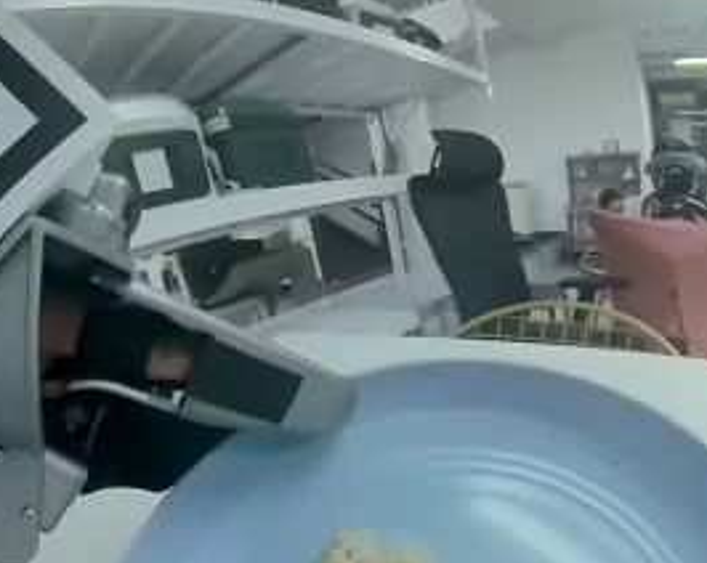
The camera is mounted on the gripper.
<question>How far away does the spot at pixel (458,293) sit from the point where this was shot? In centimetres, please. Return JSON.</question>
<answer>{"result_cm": 111.3}</answer>
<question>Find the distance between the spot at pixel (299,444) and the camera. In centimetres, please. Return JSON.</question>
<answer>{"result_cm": 15.9}</answer>
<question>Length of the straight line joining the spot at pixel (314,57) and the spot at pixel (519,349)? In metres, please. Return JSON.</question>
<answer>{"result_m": 1.066}</answer>
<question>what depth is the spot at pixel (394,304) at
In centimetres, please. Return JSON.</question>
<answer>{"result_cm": 143.8}</answer>
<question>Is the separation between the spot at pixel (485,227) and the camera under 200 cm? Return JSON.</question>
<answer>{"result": true}</answer>
